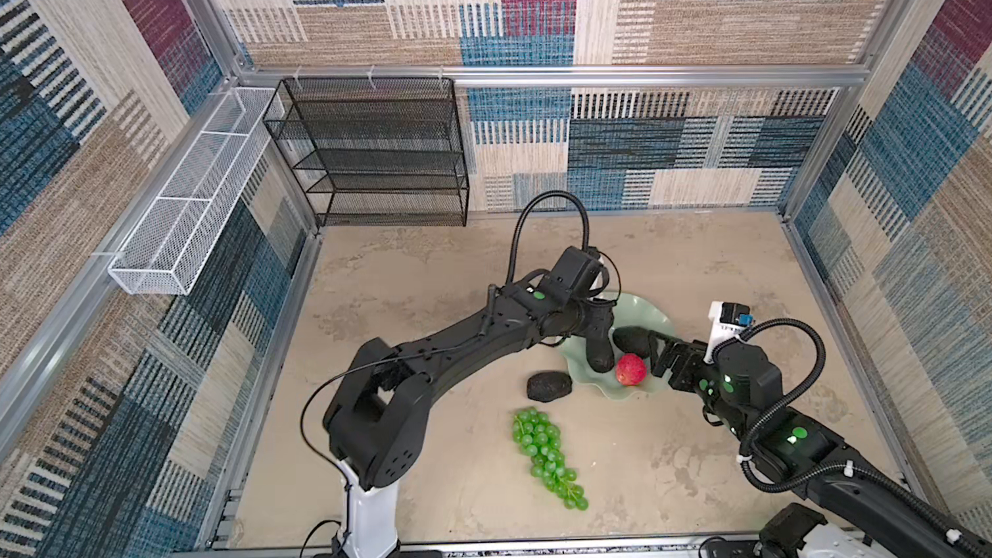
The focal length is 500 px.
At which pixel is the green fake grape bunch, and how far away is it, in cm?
(536, 435), 83.9 cm
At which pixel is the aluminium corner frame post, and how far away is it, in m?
(824, 149), 1.110 m
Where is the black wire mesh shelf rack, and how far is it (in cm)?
(365, 151), 112.3 cm
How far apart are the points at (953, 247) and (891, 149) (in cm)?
22.5
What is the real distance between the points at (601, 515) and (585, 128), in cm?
76.1
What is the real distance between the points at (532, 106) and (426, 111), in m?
0.221
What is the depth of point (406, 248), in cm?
117.9
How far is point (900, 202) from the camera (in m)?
0.902
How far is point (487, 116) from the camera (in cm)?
106.5
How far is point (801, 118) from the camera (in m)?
1.080
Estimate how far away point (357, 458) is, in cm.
49.1
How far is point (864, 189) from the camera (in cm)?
100.3
